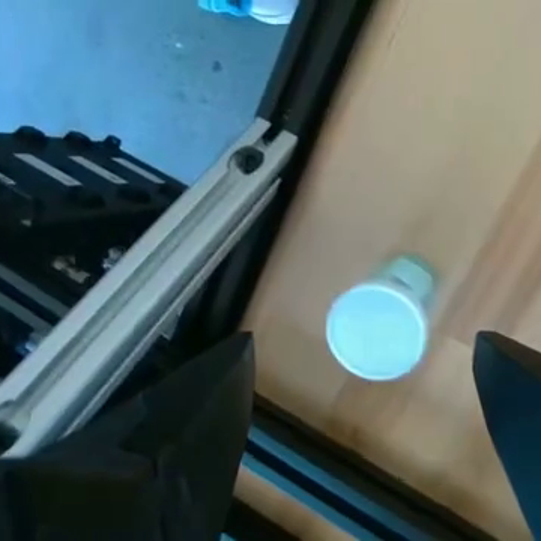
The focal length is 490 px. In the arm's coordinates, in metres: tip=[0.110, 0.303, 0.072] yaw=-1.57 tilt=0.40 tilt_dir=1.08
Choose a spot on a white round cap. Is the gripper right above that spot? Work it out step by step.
White round cap: pixel (377, 328)
Spot straight below the gripper: (393, 325)
Offset right in the image ≈ -0.005 m
Offset up in the image ≈ -0.002 m
Image right, in the arm's axes = (cos(yaw), sin(yaw)) = (cos(-1.57), sin(-1.57)) = (0.001, -1.000)
Image up, in the arm's axes = (-sin(yaw), cos(yaw)) = (1.000, 0.001)
Move = offset right × image right + offset up × image up = -0.005 × (0.001, -1.000) + (-0.002) × (1.000, 0.001) = (-0.002, 0.005) m
New position = tip + move = (0.110, 0.303) + (-0.002, 0.005) = (0.108, 0.308) m
Distance to move = √((-0.002)² + 0.005²) = 0.005 m
Lined up (within 0.02 m)? 0.005 < 0.02, so yes
